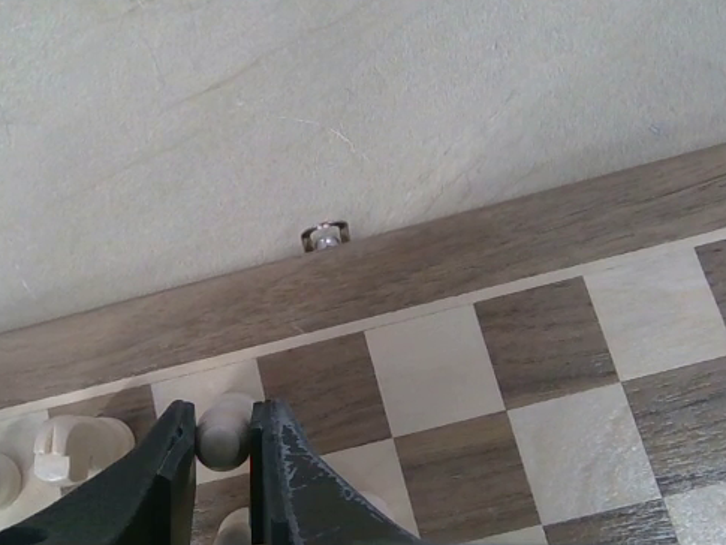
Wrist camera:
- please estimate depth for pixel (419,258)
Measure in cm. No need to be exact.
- About 18 centimeters.
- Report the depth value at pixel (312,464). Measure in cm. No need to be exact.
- About 10 centimeters.
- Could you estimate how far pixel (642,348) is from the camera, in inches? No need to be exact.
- About 7 inches.
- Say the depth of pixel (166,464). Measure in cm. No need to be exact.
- About 10 centimeters.
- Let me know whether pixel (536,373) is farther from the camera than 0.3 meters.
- No.
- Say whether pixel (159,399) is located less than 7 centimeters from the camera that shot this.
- No.
